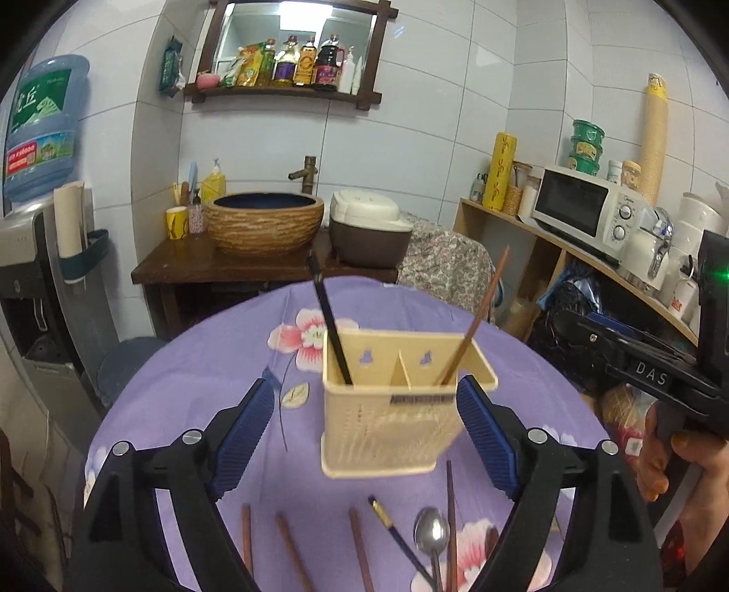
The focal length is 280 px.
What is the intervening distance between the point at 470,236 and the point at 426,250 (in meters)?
0.652

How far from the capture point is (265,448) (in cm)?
27.6

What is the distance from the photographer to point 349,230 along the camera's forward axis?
0.711m

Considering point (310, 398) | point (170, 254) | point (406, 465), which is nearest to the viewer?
point (406, 465)

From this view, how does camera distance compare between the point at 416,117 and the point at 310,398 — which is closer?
the point at 310,398

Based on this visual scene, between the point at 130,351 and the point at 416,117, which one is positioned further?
the point at 416,117

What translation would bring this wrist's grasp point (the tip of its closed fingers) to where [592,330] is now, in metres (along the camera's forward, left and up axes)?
(0.005, -0.147, 0.018)

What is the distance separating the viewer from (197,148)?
32.41 inches

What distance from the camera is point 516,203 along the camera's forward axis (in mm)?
1041

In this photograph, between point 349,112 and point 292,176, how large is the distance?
37.9 cm

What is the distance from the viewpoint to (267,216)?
2.176 ft

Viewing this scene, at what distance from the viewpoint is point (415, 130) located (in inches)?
40.65

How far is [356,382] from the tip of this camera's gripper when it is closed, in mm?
145

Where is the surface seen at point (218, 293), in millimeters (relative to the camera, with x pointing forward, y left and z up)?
(980, 569, 44)

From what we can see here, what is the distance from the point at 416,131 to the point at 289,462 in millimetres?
1249

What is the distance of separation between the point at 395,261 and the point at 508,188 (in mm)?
725

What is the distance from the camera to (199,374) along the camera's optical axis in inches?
13.52

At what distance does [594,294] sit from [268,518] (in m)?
0.966

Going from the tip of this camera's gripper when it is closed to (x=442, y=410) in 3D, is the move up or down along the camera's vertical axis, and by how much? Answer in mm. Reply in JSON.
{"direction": "down", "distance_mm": 51}

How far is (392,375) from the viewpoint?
27.1cm

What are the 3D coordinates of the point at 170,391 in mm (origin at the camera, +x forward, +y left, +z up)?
(302, 266, -118)

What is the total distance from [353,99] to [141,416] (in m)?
1.131

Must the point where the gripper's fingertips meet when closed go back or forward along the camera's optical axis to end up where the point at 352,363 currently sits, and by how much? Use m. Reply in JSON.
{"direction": "forward", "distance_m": 0.128}

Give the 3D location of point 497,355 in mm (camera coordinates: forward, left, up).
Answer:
(497, -257, -98)

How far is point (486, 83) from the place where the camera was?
0.954 meters

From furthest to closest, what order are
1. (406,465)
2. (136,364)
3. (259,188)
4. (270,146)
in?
(259,188) → (270,146) → (136,364) → (406,465)
